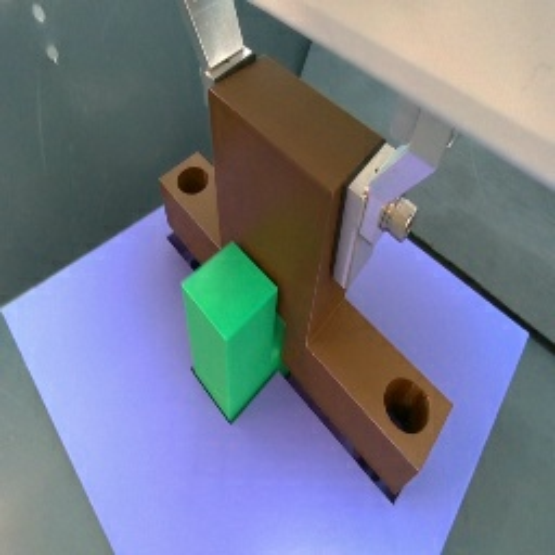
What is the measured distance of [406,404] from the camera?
0.16m

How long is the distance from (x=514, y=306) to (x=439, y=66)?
0.932 ft

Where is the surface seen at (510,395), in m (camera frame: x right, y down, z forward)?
(0.181, 0.067, 0.253)

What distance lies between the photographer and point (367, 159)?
0.360 feet

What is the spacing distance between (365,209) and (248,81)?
2.34 inches

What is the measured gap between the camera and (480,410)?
18.4 centimetres

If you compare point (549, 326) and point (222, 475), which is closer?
point (222, 475)

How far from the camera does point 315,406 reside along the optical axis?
196mm

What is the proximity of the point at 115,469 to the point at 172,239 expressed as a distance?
122 millimetres

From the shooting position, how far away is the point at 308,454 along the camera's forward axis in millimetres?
165

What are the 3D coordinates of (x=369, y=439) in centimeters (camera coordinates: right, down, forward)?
(4.3, 5.3, 14.7)

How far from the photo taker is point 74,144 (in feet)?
0.87

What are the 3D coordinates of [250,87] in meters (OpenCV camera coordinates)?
(-0.008, -0.053, 0.126)

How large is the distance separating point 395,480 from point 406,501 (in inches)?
0.75

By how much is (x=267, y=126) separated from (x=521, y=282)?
0.28 metres

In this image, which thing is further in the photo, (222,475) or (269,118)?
(222,475)

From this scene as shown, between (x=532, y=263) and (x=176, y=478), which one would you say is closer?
(x=176, y=478)

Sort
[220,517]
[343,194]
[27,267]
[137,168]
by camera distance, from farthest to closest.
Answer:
[137,168] > [27,267] > [220,517] > [343,194]

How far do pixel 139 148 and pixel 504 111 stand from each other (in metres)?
0.30

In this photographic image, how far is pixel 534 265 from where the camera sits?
0.918ft

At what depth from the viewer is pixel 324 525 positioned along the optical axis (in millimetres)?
149

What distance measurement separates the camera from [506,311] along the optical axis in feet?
0.97

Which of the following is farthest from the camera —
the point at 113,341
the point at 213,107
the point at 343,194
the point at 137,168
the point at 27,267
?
the point at 137,168
